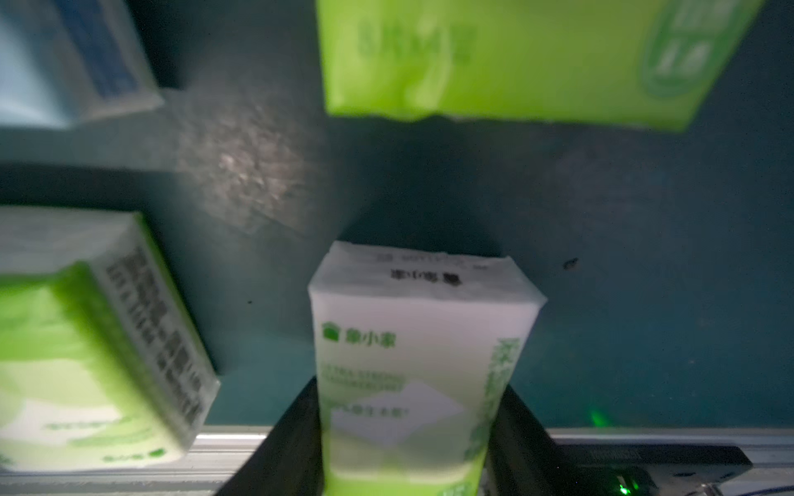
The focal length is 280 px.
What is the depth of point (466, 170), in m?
0.073
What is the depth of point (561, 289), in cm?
9.9
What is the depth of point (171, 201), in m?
0.073
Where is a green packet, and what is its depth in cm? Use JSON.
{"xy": [108, 383], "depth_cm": 6.7}
